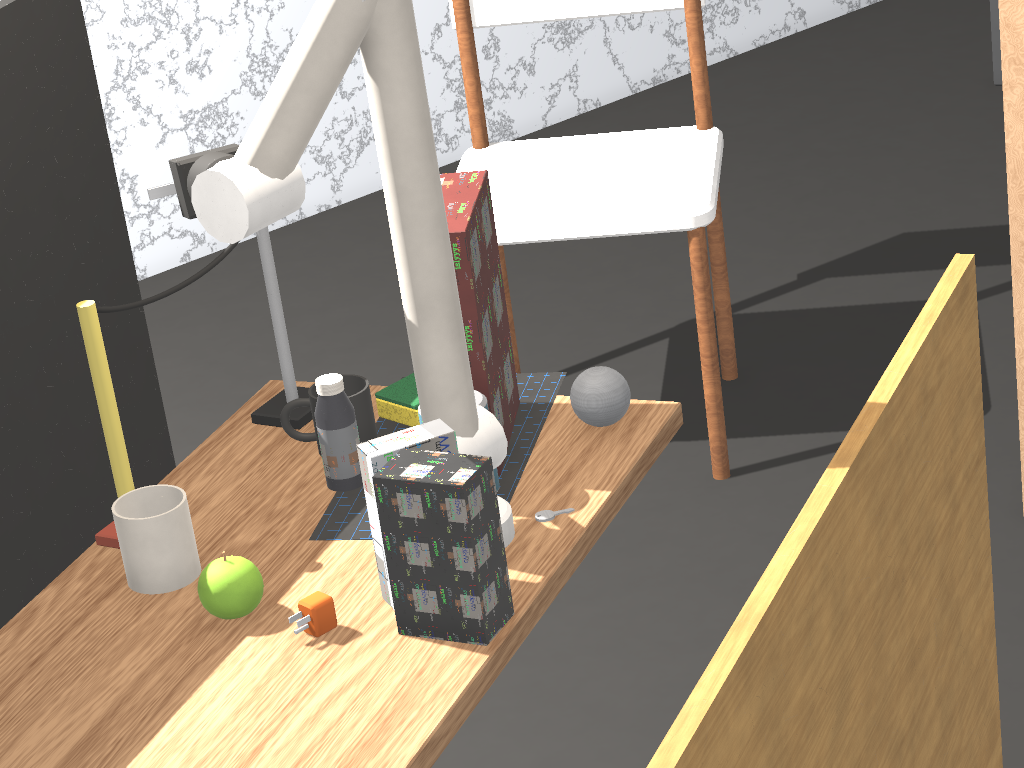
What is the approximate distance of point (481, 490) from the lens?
7.621 feet

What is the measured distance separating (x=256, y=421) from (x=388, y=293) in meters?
2.00

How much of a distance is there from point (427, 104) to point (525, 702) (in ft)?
4.20

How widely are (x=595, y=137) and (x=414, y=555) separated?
190.9cm

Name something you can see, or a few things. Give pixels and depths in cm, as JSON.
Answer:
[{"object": "ball", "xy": [600, 396], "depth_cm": 272.8}, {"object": "bottle", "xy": [337, 434], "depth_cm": 267.4}]

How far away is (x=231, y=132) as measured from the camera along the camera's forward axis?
203.63 inches

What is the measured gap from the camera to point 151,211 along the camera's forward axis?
510.0cm

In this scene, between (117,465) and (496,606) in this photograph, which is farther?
(117,465)

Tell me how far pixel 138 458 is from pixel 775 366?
1.58 meters

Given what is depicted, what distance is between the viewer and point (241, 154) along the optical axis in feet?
7.56

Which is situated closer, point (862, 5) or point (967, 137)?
point (967, 137)

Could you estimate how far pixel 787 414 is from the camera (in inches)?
163.35

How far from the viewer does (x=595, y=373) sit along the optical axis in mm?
2740

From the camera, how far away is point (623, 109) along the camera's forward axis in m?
5.74

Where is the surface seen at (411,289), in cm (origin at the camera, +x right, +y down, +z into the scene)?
(-9.8, -9.2, 241.8)

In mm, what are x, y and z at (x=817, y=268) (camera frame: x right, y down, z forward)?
(582, -220, 4715)

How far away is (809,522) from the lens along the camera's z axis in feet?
6.91
